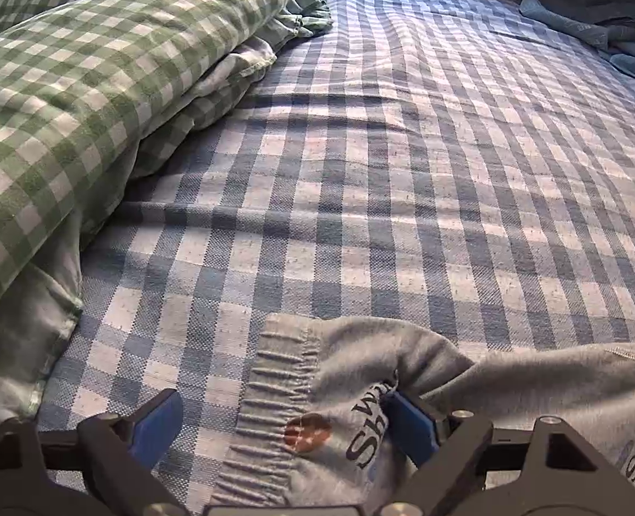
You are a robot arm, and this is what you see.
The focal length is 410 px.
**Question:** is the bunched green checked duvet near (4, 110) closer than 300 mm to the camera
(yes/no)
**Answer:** Yes

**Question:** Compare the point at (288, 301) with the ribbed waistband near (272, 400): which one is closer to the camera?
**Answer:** The ribbed waistband near (272, 400)

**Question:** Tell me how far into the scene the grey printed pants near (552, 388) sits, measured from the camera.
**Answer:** About 15.0 cm

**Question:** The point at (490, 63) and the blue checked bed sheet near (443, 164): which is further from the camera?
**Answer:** The point at (490, 63)

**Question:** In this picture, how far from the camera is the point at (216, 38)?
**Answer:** About 24.3 cm

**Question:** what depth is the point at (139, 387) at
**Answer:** About 16.5 cm

